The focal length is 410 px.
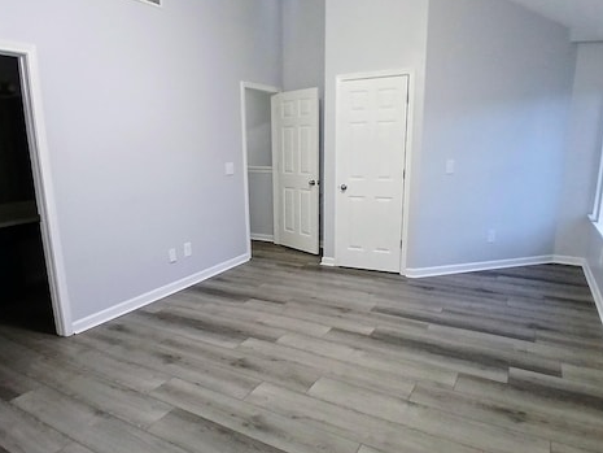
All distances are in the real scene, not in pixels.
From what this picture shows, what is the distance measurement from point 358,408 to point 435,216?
8.41 ft

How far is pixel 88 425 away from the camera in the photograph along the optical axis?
2.05 m

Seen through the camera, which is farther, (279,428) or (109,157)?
(109,157)

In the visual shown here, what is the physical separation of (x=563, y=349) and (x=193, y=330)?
263 centimetres

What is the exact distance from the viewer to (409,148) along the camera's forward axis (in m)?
4.12

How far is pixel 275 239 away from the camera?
19.0 feet

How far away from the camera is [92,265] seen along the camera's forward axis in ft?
10.2

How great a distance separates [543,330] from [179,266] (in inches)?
124

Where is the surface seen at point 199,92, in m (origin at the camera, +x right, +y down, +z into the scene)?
(-1.01, -1.31, 4.01)

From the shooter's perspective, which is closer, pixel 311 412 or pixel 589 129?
pixel 311 412

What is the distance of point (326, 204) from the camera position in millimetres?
4648

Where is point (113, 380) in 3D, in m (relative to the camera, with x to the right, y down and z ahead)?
(-1.14, 0.94, 2.43)

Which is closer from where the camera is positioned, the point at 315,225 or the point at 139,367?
the point at 139,367

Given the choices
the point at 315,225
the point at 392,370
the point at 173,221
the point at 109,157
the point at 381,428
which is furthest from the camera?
the point at 315,225

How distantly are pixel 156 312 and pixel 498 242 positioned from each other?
3581mm

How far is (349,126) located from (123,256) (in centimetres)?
257

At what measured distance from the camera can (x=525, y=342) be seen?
2.87 m

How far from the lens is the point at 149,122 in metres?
3.51

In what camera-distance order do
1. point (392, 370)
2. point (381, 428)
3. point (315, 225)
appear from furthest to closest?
point (315, 225), point (392, 370), point (381, 428)

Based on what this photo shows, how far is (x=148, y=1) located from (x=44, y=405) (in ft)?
10.1

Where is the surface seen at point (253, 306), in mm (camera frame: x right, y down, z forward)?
(-424, 707, 3540)

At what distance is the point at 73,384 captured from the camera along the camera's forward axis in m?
2.39

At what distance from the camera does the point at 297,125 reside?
16.7 ft
